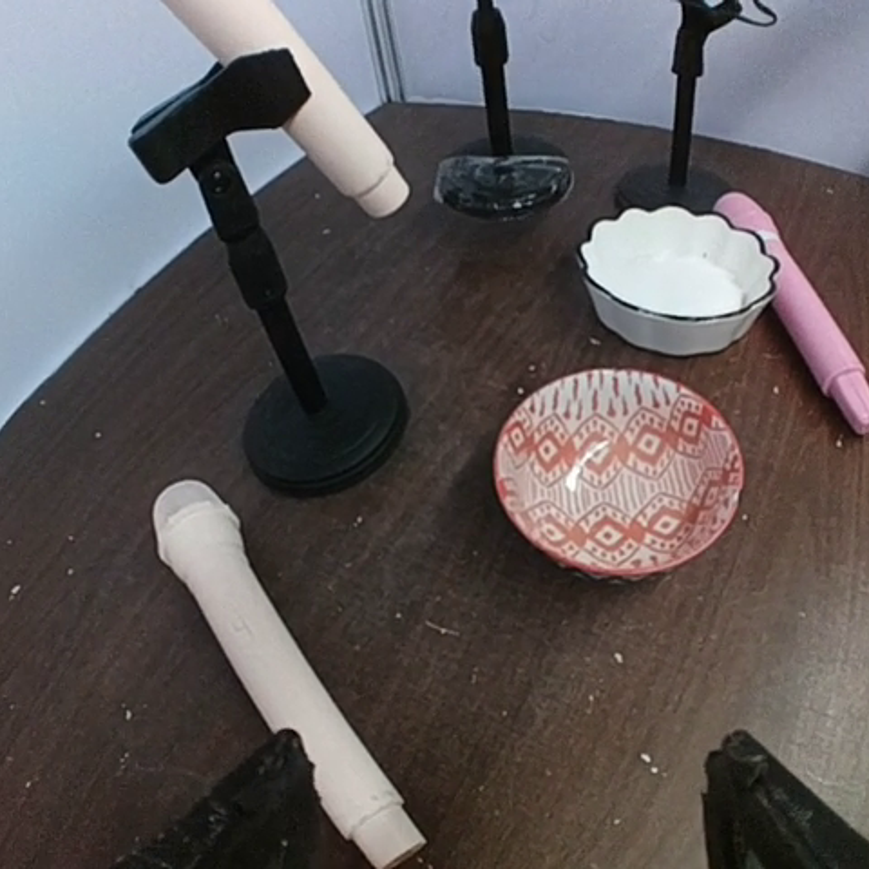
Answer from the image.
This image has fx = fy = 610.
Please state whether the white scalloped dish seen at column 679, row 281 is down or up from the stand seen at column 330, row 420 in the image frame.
up
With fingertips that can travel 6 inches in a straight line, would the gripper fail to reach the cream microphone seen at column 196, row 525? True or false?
true
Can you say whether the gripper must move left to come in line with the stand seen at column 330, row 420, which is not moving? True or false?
true
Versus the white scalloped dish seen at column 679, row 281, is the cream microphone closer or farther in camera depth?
closer
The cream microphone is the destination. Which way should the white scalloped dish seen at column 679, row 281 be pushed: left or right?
left
